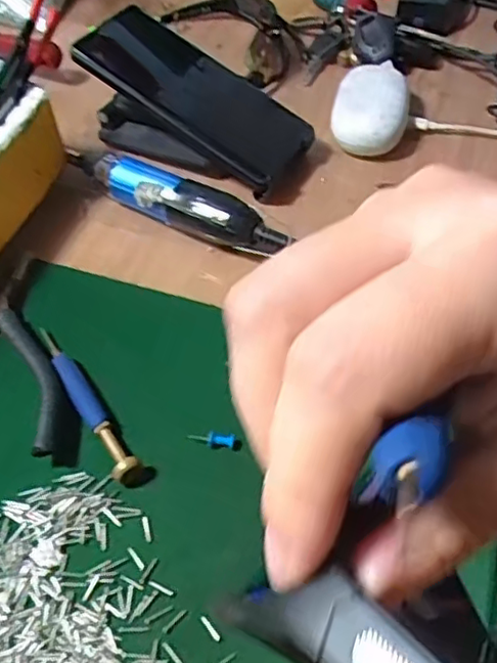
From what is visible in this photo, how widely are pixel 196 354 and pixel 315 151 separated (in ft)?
0.66

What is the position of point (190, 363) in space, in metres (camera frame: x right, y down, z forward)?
(-0.031, 0.017, 0.346)

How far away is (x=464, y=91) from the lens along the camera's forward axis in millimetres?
541

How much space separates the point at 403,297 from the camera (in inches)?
3.92

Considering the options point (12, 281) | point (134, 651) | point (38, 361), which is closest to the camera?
point (134, 651)

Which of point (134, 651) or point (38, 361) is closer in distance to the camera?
point (134, 651)

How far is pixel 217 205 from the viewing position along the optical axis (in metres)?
0.40

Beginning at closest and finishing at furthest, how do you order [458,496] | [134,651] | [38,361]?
[458,496] < [134,651] < [38,361]

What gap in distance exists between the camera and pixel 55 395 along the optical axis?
13.32 inches

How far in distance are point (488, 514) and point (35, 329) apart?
1.025 feet

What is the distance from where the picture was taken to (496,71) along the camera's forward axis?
535mm

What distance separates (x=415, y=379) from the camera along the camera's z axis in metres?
0.10

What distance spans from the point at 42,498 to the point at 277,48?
42.8 cm

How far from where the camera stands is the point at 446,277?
0.323 ft

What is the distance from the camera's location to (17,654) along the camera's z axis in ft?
0.89

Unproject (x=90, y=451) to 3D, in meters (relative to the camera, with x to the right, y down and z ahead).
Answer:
(-0.079, 0.060, 0.328)

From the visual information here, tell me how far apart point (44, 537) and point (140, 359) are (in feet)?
0.33

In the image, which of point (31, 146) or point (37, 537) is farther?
point (31, 146)

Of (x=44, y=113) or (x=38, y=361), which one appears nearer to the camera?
(x=38, y=361)

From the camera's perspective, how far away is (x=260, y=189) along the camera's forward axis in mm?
443

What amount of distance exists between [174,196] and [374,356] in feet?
1.07

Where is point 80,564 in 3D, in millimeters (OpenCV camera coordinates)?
(-75, 104, 296)

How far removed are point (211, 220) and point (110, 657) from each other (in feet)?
0.79
